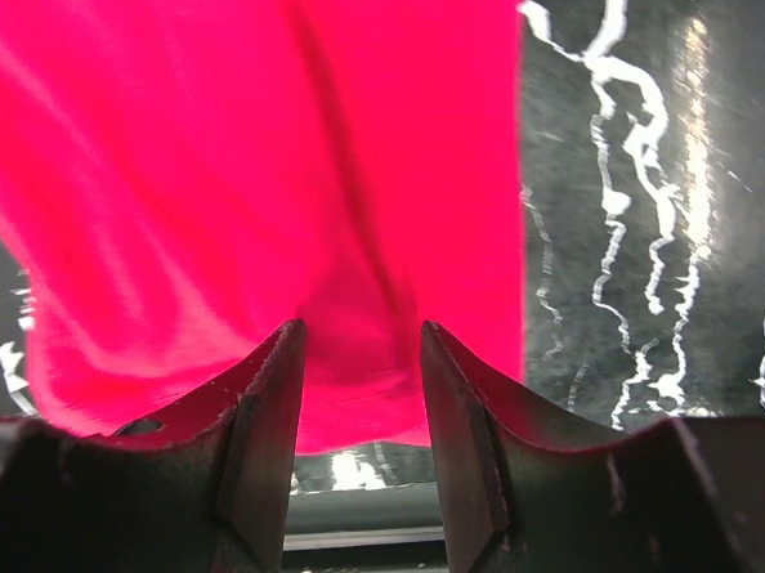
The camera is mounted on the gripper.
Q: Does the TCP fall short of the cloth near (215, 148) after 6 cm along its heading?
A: no
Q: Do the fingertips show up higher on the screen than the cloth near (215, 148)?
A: no
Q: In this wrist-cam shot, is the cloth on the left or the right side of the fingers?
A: left
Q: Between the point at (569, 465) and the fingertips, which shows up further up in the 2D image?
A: the fingertips
